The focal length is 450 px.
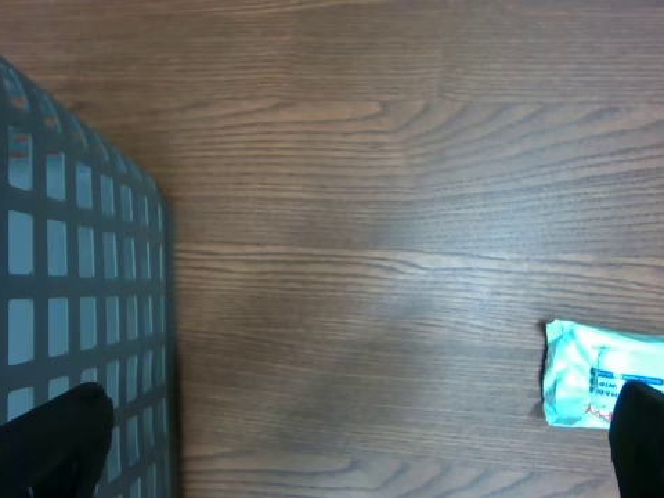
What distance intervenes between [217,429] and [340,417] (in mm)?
100

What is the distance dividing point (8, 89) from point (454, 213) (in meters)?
0.285

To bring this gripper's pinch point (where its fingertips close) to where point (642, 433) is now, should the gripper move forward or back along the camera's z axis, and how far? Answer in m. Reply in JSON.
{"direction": "back", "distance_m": 0.024}

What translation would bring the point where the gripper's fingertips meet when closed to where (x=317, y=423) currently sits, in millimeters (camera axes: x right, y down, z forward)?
(-14, 103, 257)

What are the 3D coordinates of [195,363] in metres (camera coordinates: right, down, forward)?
(-0.111, 0.093, 0.370)

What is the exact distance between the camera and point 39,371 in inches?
7.65

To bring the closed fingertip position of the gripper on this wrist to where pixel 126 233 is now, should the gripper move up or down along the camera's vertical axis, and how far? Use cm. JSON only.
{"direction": "up", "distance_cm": 4.4}

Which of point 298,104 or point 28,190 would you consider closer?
point 28,190

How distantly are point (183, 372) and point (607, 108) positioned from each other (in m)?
0.401

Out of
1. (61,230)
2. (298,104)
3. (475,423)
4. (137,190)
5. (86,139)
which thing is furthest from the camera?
(298,104)

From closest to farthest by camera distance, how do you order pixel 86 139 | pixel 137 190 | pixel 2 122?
1. pixel 2 122
2. pixel 86 139
3. pixel 137 190

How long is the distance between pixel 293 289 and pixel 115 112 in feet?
0.732

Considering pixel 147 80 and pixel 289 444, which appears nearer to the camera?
pixel 289 444

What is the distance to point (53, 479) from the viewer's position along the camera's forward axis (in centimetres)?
8.3

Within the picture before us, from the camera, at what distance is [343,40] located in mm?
378

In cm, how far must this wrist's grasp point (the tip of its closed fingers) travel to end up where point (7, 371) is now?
15.3

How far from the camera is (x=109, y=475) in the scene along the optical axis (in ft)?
0.782

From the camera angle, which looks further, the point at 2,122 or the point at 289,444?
the point at 289,444

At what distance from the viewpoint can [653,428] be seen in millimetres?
68

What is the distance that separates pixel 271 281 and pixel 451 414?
0.572ft

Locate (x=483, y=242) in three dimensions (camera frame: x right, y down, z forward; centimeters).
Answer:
(11.9, -0.5, 34.7)

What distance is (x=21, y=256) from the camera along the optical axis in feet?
0.624

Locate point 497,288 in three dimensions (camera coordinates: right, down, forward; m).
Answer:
(0.128, 0.031, 0.343)

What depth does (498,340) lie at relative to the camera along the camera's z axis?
33.9 cm

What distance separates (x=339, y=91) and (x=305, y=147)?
55mm

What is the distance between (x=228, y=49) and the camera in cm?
39.1

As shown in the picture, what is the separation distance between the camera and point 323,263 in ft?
1.190
